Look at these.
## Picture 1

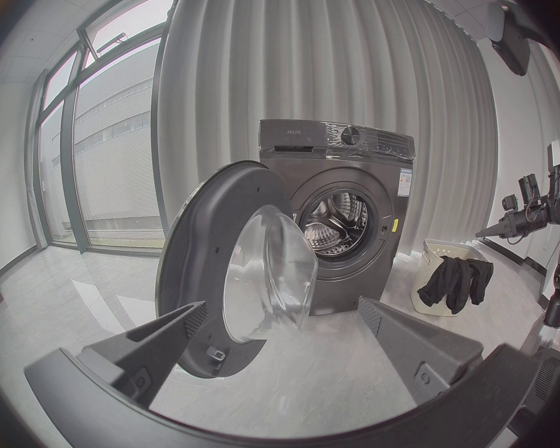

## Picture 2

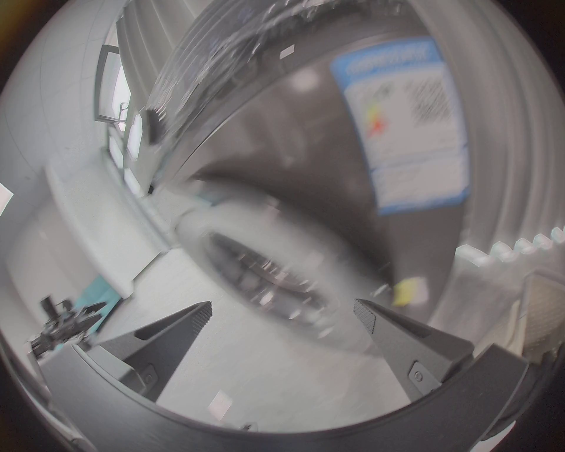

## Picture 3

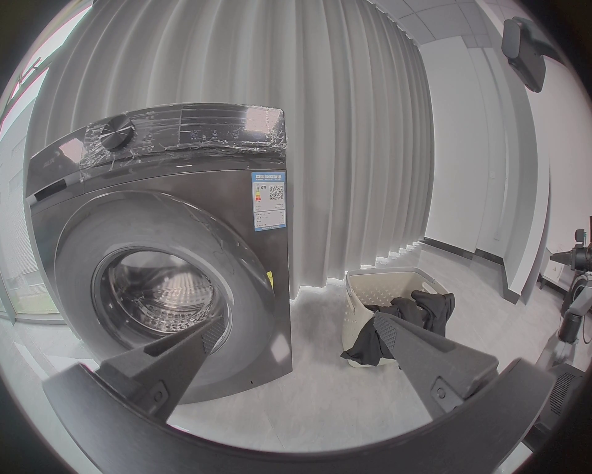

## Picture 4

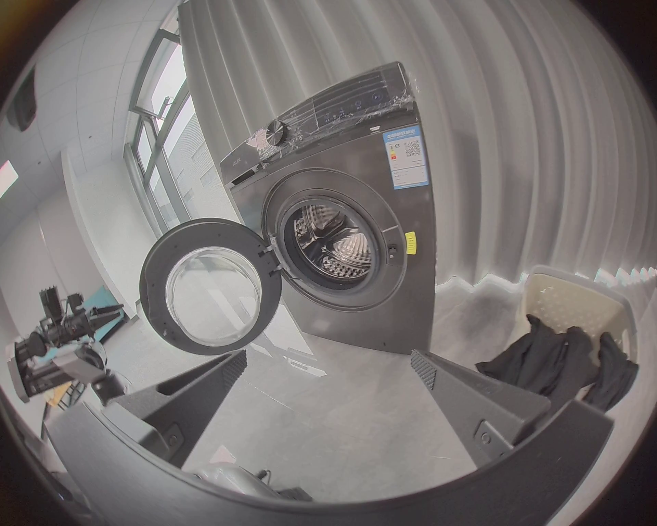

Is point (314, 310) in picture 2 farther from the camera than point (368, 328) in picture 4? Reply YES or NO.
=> NO
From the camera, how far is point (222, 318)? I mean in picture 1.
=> Roughly 205 mm
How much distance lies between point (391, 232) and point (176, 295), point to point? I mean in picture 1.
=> Roughly 730 mm
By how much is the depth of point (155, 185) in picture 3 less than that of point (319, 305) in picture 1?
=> 508 mm
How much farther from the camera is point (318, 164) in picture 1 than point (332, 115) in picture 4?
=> 209 mm
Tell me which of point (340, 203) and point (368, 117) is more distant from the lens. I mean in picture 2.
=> Point (340, 203)
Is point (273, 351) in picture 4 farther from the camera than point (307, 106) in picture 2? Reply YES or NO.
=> YES
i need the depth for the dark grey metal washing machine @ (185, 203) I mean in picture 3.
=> Roughly 200 mm
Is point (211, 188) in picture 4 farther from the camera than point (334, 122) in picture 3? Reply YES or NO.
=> YES
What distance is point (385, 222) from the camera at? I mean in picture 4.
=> Roughly 380 mm
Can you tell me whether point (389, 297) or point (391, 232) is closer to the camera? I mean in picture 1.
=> Point (391, 232)
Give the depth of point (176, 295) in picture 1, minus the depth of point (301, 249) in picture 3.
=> -845 mm
